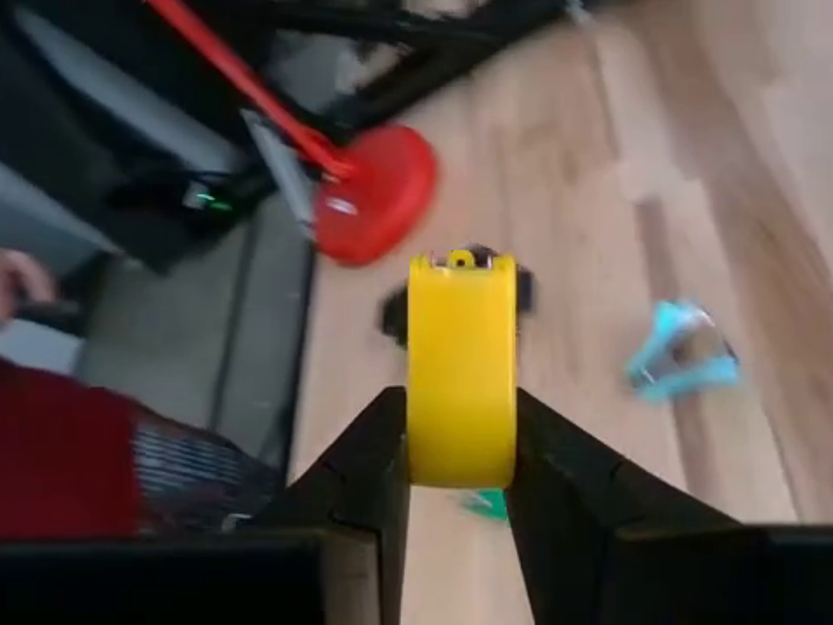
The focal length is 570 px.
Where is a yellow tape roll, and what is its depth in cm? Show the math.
Location: (459, 292)
Opposite edges: (462, 250), (462, 486)
Apparent size = 486 - 250 = 236 px
True size ≈ 3.9 cm
Distance = focal length × true size / apparent size = 570 × 3.9 / 236 = 9.4 cm
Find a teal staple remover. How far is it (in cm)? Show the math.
Location: (675, 367)
Opposite edges: (632, 358), (721, 337)
Apparent size = √((721 - 632)² + (358 - 337)²) = 91 px
True size ≈ 4.8 cm
Distance = focal length × true size / apparent size = 570 × 4.8 / 91 = 30.1 cm
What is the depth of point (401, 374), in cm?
45.7
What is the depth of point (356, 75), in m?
0.67
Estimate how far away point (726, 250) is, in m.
0.33
